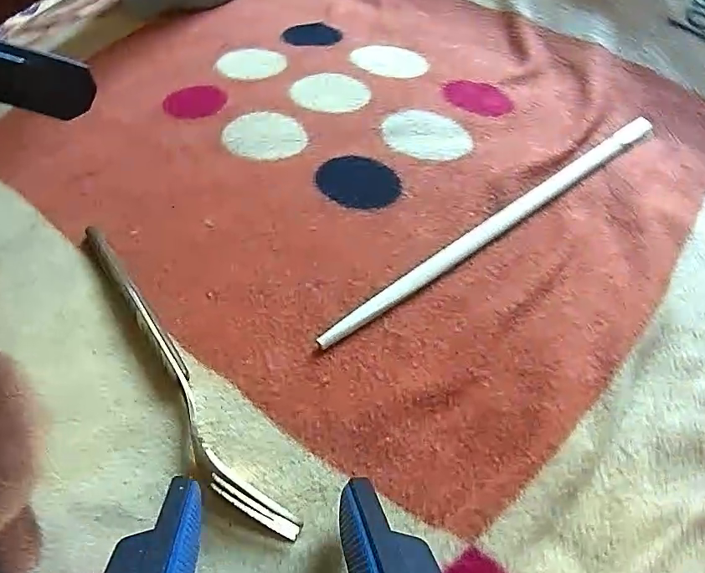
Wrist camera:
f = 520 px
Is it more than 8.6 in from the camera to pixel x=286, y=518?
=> No.
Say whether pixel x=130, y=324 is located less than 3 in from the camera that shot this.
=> No.
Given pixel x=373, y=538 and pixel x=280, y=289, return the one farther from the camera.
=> Pixel x=280, y=289.
